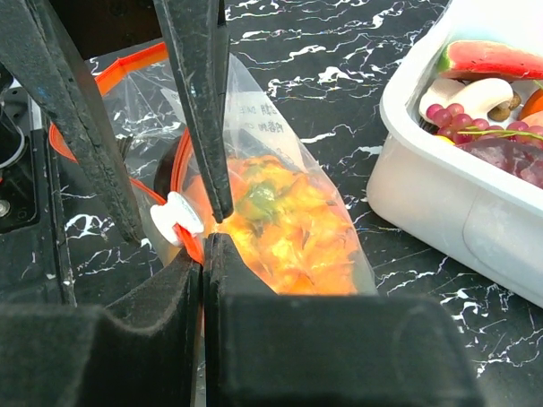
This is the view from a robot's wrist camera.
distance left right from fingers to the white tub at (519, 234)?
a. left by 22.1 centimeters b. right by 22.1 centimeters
b
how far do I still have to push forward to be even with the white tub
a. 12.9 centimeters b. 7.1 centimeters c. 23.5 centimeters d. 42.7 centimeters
b
